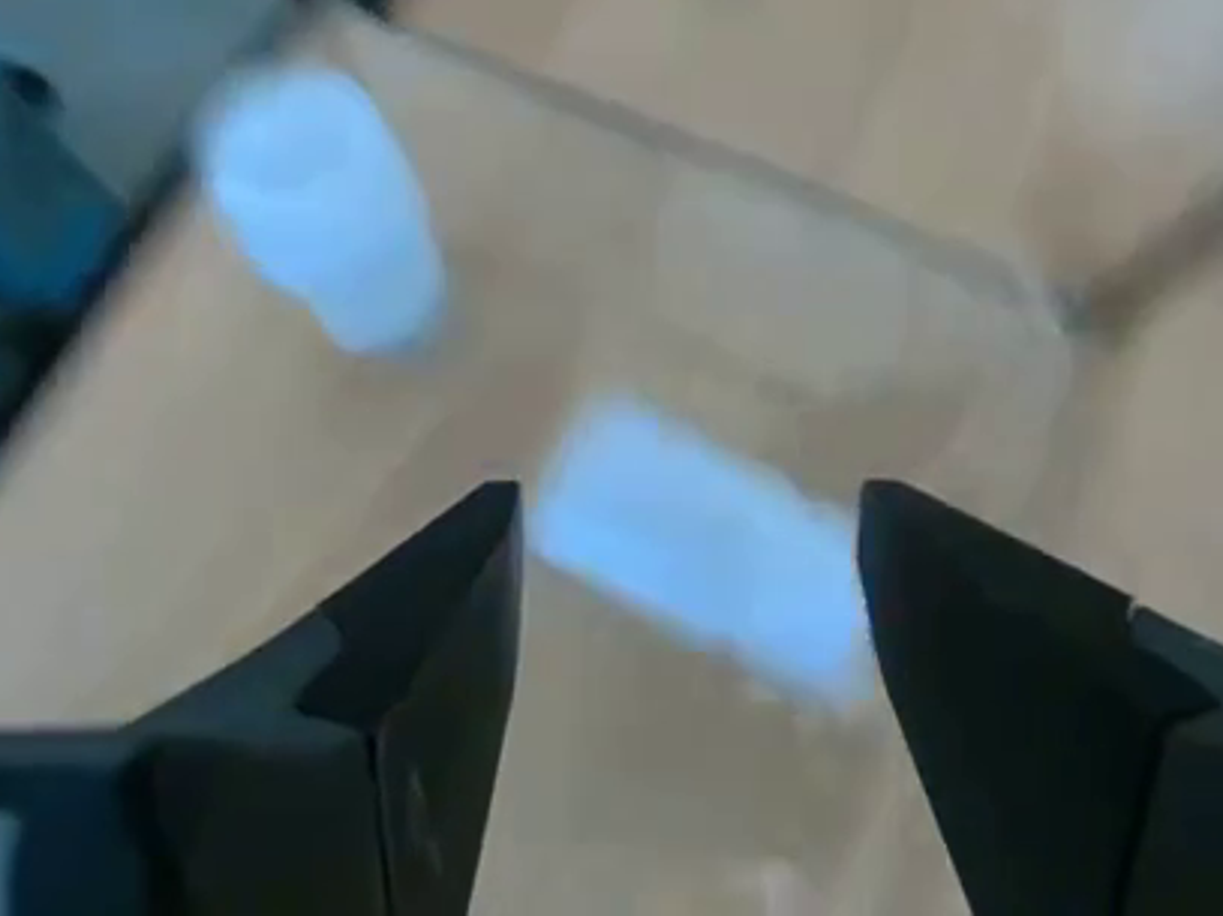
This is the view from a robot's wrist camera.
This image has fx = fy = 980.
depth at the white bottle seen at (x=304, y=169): 159 millimeters
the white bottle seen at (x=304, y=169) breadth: 32 millimeters
